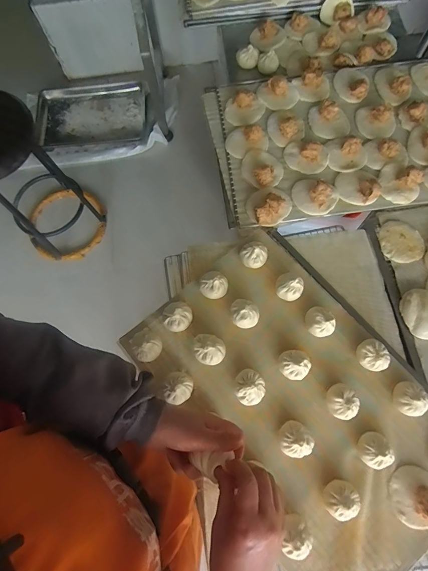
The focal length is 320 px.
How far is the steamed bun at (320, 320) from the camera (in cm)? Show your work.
Edges: (304, 322), (336, 322)
Physical size ≈ 5.9 cm
Size in the image = 336 - 304 = 32 px
Depth = focal length * physical size / size in the image = 320 * 5.9 / 32 = 59.0 cm
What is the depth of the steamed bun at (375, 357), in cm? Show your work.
Edges: (356, 355), (390, 355)
Physical size ≈ 6.2 cm
Size in the image = 390 - 356 = 34 px
Depth = focal length * physical size / size in the image = 320 * 6.2 / 34 = 58.4 cm
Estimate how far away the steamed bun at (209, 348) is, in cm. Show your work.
Edges: (193, 349), (226, 349)
Physical size ≈ 6.1 cm
Size in the image = 226 - 193 = 33 px
Depth = focal length * physical size / size in the image = 320 * 6.1 / 33 = 59.2 cm
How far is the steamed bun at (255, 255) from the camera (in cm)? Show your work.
Edges: (239, 255), (268, 255)
Physical size ≈ 5.8 cm
Size in the image = 268 - 239 = 29 px
Depth = focal length * physical size / size in the image = 320 * 5.8 / 29 = 64.0 cm
